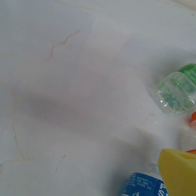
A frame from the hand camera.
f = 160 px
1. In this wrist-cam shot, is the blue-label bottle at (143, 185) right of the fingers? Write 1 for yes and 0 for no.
1
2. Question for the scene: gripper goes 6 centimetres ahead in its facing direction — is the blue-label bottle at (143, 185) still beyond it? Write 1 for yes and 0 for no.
0
